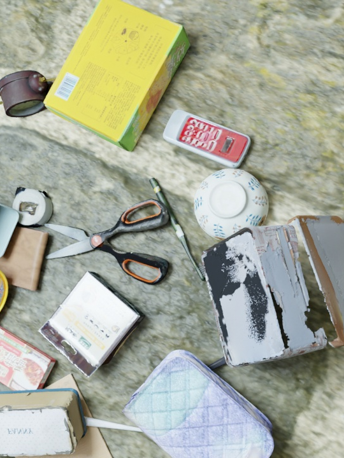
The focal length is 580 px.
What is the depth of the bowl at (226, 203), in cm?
88.0
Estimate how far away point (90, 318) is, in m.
0.899
